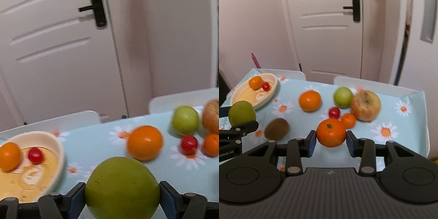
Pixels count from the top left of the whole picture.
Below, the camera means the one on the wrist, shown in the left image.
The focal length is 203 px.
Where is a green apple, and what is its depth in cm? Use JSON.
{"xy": [121, 192], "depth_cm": 12.2}
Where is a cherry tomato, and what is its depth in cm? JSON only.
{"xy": [35, 155], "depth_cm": 34.3}
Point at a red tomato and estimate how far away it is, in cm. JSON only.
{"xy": [189, 143], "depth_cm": 31.1}
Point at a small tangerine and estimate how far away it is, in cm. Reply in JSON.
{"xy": [213, 144], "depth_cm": 29.7}
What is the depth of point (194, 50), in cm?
51.1
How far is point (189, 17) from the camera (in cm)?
46.1
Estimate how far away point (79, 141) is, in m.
0.392
